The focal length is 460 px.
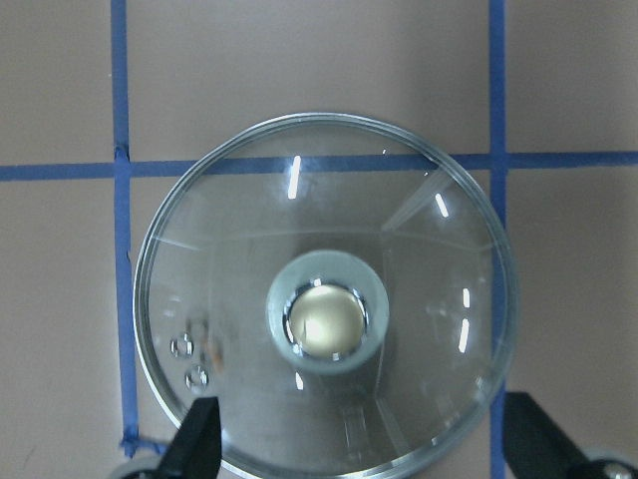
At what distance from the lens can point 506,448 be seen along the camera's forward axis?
0.14 metres

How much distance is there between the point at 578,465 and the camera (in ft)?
0.36

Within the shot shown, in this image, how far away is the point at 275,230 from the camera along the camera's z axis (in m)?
0.29

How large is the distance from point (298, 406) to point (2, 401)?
7.64 inches

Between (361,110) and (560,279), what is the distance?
0.17m

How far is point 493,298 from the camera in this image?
0.29m

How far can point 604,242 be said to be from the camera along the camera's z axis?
29.2 centimetres

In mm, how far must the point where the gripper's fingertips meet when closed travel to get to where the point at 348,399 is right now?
143

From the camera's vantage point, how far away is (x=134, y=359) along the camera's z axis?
29.8 centimetres

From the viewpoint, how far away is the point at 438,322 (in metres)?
0.29

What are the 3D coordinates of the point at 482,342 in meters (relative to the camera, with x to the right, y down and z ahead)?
(0.102, 0.067, 0.295)

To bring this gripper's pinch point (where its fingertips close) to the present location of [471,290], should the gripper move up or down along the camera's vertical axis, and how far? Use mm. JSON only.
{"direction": "up", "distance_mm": 25}

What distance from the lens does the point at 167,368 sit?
29.8cm

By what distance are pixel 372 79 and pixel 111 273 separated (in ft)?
0.68

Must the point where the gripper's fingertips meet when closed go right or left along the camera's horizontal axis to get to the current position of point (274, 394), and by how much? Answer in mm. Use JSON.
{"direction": "left", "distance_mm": 43}

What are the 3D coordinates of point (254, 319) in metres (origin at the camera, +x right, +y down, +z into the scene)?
(-0.044, 0.052, 0.296)

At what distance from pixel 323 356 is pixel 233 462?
116mm

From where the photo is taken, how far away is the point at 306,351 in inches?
9.47

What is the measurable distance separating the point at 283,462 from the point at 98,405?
12.6cm

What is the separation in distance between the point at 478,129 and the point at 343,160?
0.09m

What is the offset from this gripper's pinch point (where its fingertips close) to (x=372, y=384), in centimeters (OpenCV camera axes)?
(2.0, 3.5, 13.6)

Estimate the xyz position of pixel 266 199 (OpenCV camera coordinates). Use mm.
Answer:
(-36, -25, 292)
